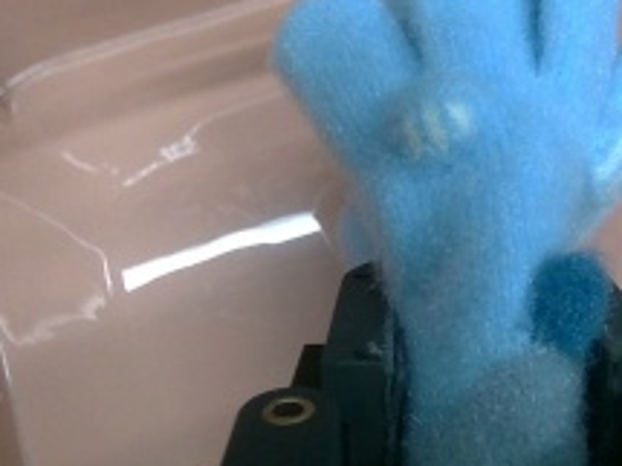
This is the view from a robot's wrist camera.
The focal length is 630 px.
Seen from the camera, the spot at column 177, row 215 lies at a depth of 0.200 meters.
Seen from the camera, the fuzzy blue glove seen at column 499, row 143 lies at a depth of 0.083 meters.
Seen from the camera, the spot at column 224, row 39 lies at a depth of 0.214 meters.
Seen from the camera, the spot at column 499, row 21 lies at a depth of 0.090 meters.
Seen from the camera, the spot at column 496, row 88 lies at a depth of 0.086 meters.
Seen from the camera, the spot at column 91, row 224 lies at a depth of 0.204 meters.
